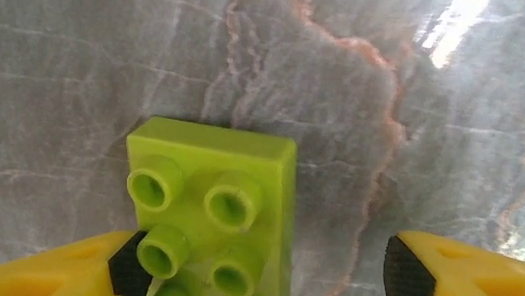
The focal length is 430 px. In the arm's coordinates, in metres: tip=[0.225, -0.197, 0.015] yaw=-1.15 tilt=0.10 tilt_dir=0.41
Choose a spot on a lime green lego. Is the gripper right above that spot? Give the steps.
Lime green lego: at (212, 188)
Where the gripper would land: (266, 249)
Error right in the image ≈ -0.009 m
Error up in the image ≈ 0.021 m
Image right, in the arm's axes = (cos(yaw), sin(yaw)) = (cos(-1.15), sin(-1.15)) = (0.408, -0.913)
Image up, in the arm's axes = (-sin(yaw), cos(yaw)) = (0.913, 0.408)
Move = error right * image right + error up * image up = -0.009 * (0.408, -0.913) + 0.021 * (0.913, 0.408) = (0.016, 0.017) m
Target = tip + move = (0.225, -0.197) + (0.016, 0.017) = (0.241, -0.180) m
Length of the move = sqrt(0.016^2 + 0.017^2) = 0.023 m
Lined up (within 0.02 m)? 0.023 >= 0.02, so no
